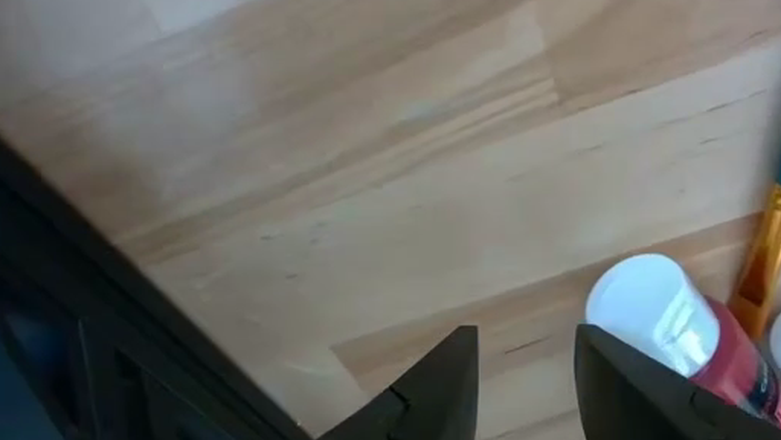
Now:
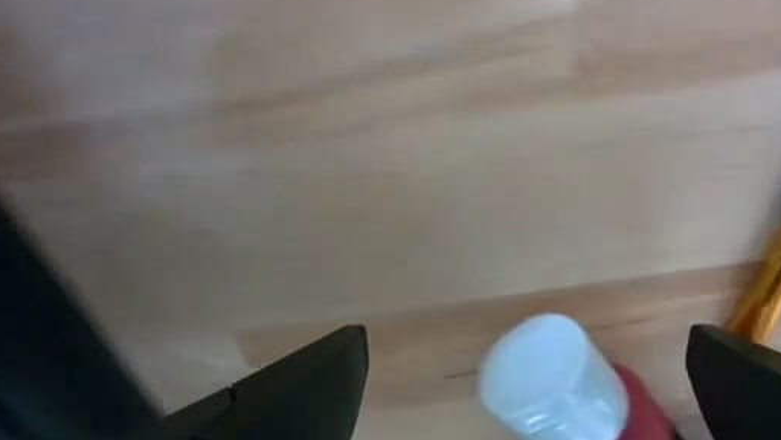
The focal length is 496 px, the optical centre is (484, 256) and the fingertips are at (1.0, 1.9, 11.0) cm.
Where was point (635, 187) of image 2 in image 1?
[634, 172]
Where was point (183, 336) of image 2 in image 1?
[291, 354]
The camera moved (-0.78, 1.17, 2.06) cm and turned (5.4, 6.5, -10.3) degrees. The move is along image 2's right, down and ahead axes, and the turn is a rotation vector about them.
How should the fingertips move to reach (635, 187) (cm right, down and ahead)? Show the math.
Match in image 1: (634, 172)
Lens distortion: small
Corrected for the turn = (634, 172) rotated by (-5.4, -6.5, 10.3) degrees = (581, 243)
Disparity in y = 243 − 187 = 56 px
Pixels from centre = 243 − 256 = -13 px
Depth = (focal length × move down − pixels from centre × move ahead) ÷ disparity = (496 × 1.17 − (-13) × 2.06) ÷ 56 = (580.32 − (-26.78)) ÷ 56 = 607.1 ÷ 56 = 10.8 cm
Right of the camera = (x − centre x) × depth ÷ focal length = (635 − 484) × 10.8 ÷ 496 = 3.3 cm
Down from the camera = (y − centre y) × depth ÷ focal length = (187 − 256) × 10.8 ÷ 496 = -1.5 cm
Offset = (right, down, depth) − fingertips = (3.3, -1.5, 10.8) − (1.0, 1.9, 11.0) = (2.3, -3.4, -0.2) cm
Between the fingers? no
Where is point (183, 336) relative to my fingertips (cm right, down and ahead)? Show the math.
Match in image 1: (291, 354)
Lens distortion: small
Corrected for the turn = (291, 354) rotated by (-5.4, -6.5, 10.3) degrees = (198, 366)
Disparity in y = 366 − 336 = 30 px
Pixels from centre = 366 − 256 = 110 px
Depth = (focal length × move down − pixels from centre × move ahead) ÷ disparity = (496 × 1.17 − 110 × 2.06) ÷ 30 = (580.32 − 226.6) ÷ 30 = 353.72 ÷ 30 = 11.8 cm
Right of the camera = (x − centre x) × depth ÷ focal length = (183 − 484) × 11.8 ÷ 496 = -7.2 cm
Down from the camera = (y − centre y) × depth ÷ focal length = (336 − 256) × 11.8 ÷ 496 = 1.9 cm
Offset = (right, down, depth) − fingertips = (-7.2, 1.9, 11.8) − (1.0, 1.9, 11.0) = (-8.2, 0.0, 0.8) cm
Between the fingers? no
